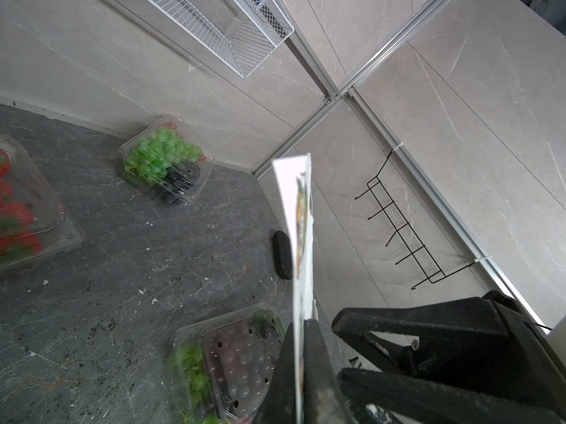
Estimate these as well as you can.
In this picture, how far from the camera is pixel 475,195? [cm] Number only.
62.7
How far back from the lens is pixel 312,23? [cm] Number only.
56.7
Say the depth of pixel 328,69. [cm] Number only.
72.0
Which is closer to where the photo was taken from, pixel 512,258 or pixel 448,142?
pixel 512,258
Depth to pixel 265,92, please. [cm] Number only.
68.5
